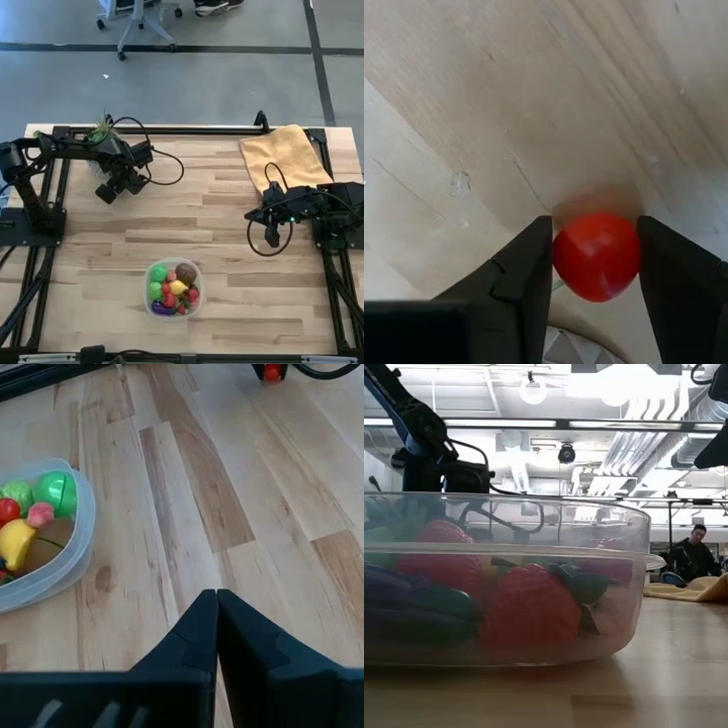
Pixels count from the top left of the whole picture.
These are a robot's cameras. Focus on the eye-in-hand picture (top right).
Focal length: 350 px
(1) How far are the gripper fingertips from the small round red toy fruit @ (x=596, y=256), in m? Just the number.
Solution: 0.02
